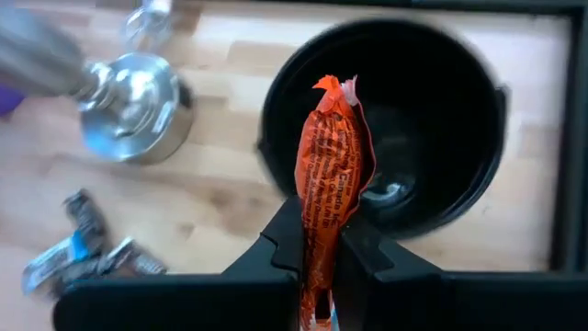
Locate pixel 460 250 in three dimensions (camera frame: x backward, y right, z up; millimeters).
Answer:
(-264, 149, -77)

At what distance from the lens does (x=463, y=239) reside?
0.27 m

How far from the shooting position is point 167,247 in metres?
0.33

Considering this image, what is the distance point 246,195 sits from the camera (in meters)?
0.32

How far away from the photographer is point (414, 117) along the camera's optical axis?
28.4 cm

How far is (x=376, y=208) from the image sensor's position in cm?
26.6

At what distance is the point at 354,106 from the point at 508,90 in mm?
275

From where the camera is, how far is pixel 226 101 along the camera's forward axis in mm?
344

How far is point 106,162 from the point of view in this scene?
365mm

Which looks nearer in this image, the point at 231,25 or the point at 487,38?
the point at 487,38

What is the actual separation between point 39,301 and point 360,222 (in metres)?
0.44

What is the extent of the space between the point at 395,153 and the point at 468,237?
0.323 feet

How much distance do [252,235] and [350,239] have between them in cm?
24.7

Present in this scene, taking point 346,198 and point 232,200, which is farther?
point 232,200

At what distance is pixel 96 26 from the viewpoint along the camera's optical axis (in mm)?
411

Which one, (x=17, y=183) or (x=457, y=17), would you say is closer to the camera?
(x=457, y=17)

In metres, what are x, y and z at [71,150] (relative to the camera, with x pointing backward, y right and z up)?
(-0.381, -0.286, 0.018)

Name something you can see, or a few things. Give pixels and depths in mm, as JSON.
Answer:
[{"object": "black basket", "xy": [460, 109], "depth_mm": 217}, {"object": "orange-wrapped candy", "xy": [329, 175], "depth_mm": 81}]
